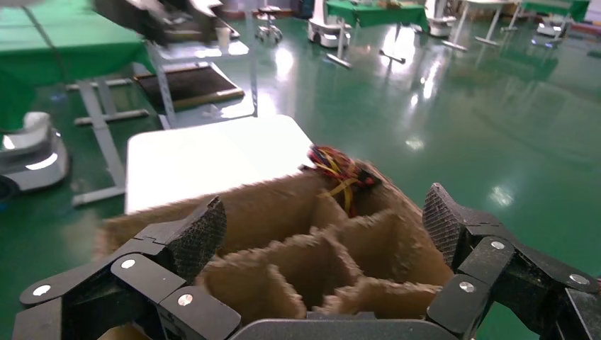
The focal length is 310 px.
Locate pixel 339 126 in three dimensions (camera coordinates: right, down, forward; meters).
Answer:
(0.313, -0.396, 2.612)

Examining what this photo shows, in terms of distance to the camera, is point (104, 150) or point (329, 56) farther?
point (329, 56)

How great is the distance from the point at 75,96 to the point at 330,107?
2230mm

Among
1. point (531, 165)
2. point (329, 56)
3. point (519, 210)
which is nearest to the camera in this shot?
point (519, 210)

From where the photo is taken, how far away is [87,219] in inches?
59.30

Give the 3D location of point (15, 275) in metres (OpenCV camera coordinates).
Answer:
(-1.173, 0.417, 1.255)

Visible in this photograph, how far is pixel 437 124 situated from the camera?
2694 millimetres

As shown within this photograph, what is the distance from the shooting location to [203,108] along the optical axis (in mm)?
1765

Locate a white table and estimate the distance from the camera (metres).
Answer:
(206,159), 0.964 metres

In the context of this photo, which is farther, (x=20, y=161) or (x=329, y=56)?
(x=329, y=56)

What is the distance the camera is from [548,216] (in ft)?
6.02

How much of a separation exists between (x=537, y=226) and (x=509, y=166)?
0.60 meters

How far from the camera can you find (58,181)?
1.71 m

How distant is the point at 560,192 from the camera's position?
201.0 centimetres

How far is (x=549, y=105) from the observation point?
3073 millimetres

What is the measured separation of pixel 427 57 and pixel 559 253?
3.24 meters

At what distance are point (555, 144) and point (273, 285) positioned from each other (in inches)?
117.61

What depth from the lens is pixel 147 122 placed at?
230.5cm
